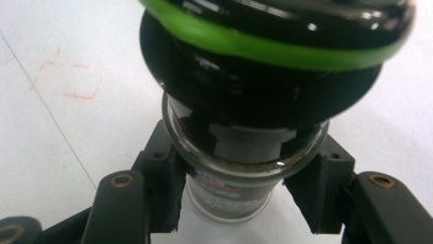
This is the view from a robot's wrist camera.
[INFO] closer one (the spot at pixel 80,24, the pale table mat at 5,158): the pale table mat at 5,158
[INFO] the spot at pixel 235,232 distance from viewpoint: 0.126m
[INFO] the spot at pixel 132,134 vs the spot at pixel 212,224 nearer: the spot at pixel 212,224
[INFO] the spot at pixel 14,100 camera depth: 0.158m
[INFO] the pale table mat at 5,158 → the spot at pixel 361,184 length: 0.167m
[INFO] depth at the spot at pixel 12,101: 0.158m
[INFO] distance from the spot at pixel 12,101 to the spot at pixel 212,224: 0.139m
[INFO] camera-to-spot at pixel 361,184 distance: 0.066m
